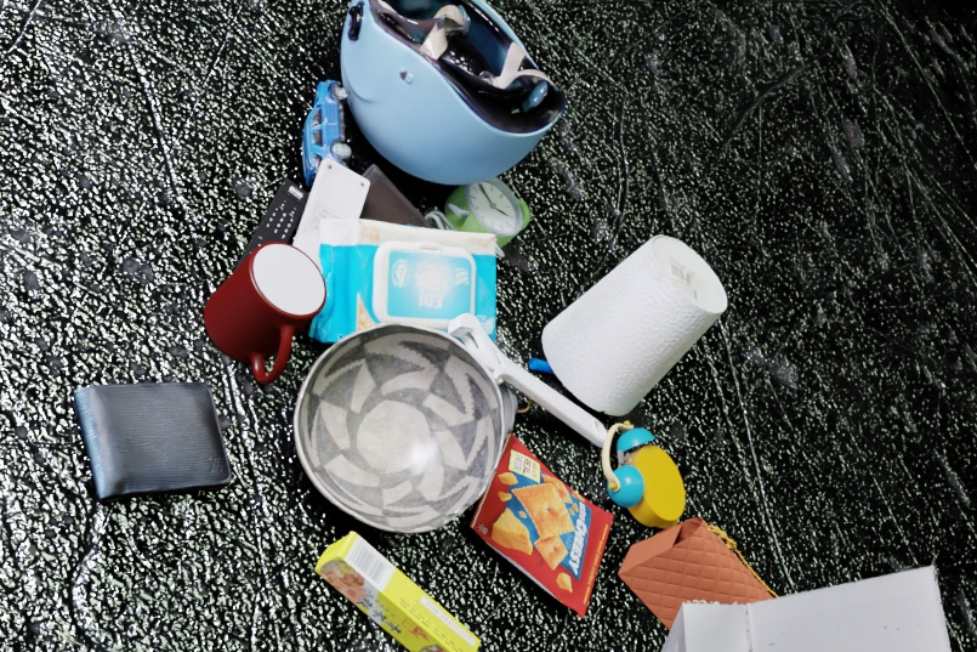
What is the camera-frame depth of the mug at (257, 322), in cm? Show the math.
Opposite edges: (310, 258), (228, 356)
Real span across the line of sight ~ 10.8 cm
Apparent span = sqrt((310 - 228)**2 + (356 - 258)**2) = 128 px
Focal length ~ 1110 px
Distance from the camera = focal length * real span / apparent span = 1110 * 10.8 / 128 = 93.7 cm
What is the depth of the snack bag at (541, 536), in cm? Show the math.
Opposite edges: (509, 436), (583, 616)
Real span across the line of sight ~ 18.6 cm
Apparent span = sqrt((583 - 509)**2 + (616 - 436)**2) = 195 px
Distance from the camera = focal length * real span / apparent span = 1110 * 18.6 / 195 = 105.9 cm
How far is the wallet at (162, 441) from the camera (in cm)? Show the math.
Opposite edges: (83, 441), (222, 441)
Real span across the line of sight ~ 10.7 cm
Apparent span = 222 - 83 = 139 px
Distance from the camera = focal length * real span / apparent span = 1110 * 10.7 / 139 = 85.4 cm
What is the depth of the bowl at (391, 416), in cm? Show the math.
Opposite edges: (293, 425), (512, 425)
Real span across the line of sight ~ 18.9 cm
Apparent span = 512 - 293 = 219 px
Distance from the camera = focal length * real span / apparent span = 1110 * 18.9 / 219 = 95.8 cm
